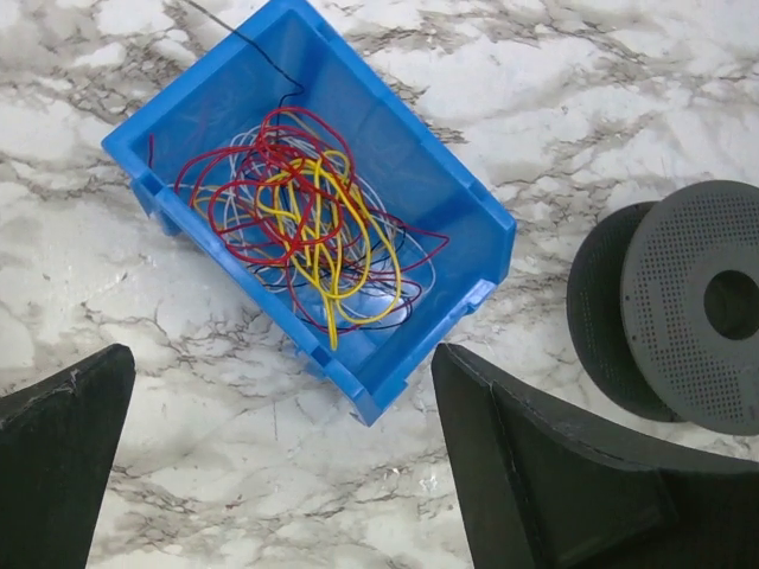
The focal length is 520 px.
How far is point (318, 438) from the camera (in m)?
0.398
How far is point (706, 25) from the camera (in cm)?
50.1
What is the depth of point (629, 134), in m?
0.473
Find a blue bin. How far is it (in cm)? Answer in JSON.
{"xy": [219, 97], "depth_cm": 32.6}
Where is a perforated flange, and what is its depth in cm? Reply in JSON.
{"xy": [715, 263], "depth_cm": 39.6}
